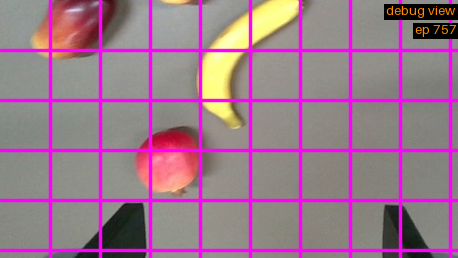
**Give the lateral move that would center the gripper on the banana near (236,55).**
6 centimeters to the left

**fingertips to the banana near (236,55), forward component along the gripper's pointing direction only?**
34 centimeters

